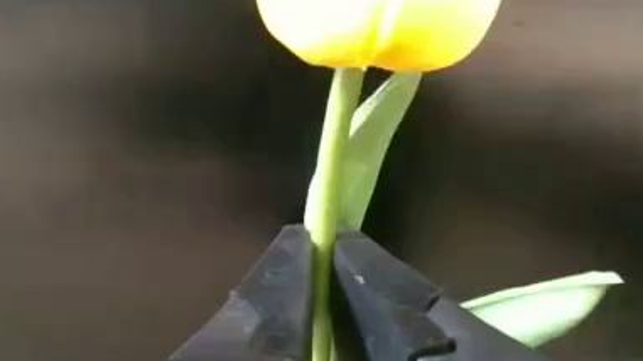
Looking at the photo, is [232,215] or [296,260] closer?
[296,260]

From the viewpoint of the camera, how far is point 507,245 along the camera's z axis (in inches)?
4.61

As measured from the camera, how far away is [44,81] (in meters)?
0.104

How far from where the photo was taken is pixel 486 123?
10.8 cm

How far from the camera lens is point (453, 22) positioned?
85mm

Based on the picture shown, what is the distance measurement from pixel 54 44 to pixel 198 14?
29 mm

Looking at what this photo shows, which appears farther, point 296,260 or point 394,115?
point 394,115

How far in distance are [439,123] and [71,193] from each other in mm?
77

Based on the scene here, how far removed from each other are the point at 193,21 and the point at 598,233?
0.091m

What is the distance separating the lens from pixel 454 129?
109 millimetres

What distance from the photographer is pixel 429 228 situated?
116 millimetres

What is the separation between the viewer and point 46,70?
10.3cm

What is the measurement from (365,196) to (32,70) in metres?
0.071

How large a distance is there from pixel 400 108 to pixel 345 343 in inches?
1.76

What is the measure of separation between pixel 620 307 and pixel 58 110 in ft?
0.407

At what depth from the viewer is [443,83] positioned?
0.106m

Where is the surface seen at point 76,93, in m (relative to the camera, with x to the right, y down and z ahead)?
(-0.049, -0.017, 0.105)

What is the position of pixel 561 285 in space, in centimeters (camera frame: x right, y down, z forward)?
(5.0, 2.2, 12.0)

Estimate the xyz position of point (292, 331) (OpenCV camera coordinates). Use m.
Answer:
(-0.003, 0.018, 0.065)

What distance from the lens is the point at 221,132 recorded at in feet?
0.355
